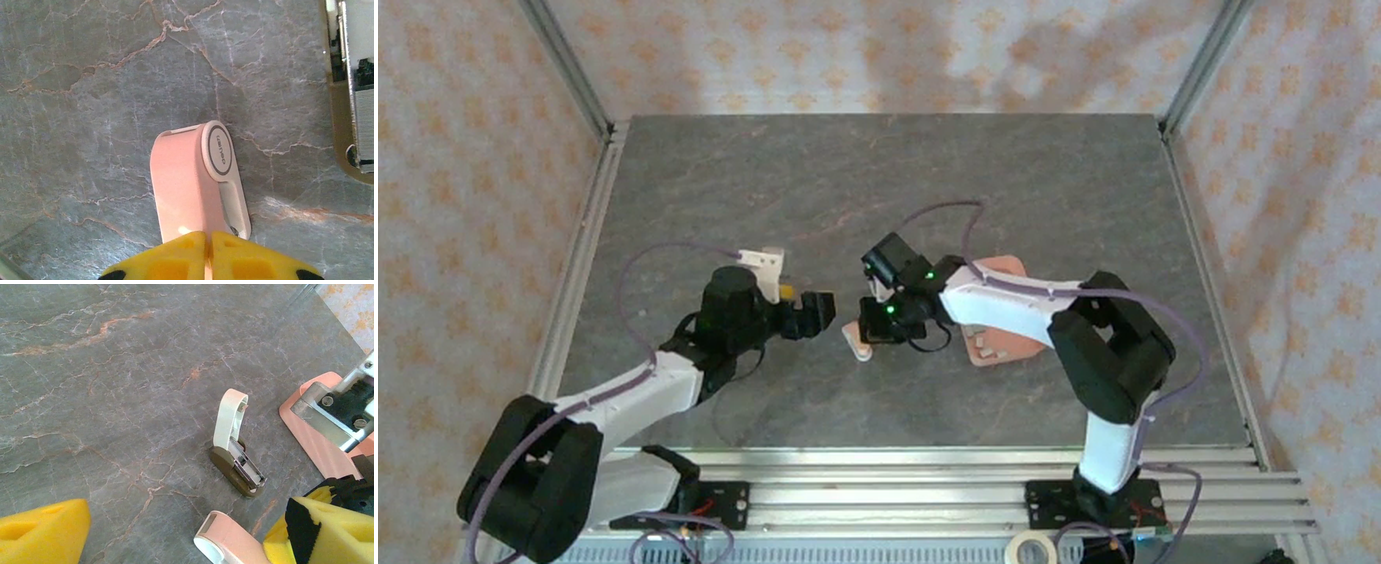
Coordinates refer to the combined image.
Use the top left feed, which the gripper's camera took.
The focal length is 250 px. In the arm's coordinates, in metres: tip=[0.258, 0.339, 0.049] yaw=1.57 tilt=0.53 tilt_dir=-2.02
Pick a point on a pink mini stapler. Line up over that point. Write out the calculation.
Pink mini stapler: at (195, 182)
Where the gripper would land: (236, 214)
Gap right in the picture: about -0.007 m
Gap up in the picture: about 0.022 m
Picture right, in the arm's axes = (cos(yaw), sin(yaw)) = (cos(1.57), sin(1.57)) = (0.001, 1.000)
Picture up, in the arm's axes = (-sin(yaw), cos(yaw)) = (-1.000, 0.001)
Move = gap right * picture right + gap up * picture up = -0.007 * (0.001, 1.000) + 0.022 * (-1.000, 0.001) = (-0.022, -0.007) m
Target = tip + move = (0.258, 0.339) + (-0.022, -0.007) = (0.236, 0.332) m
Length of the move = sqrt((-0.022)^2 + (-0.007)^2) = 0.023 m
Lined up before the move (within 0.02 m)? 0.023 >= 0.02, so no
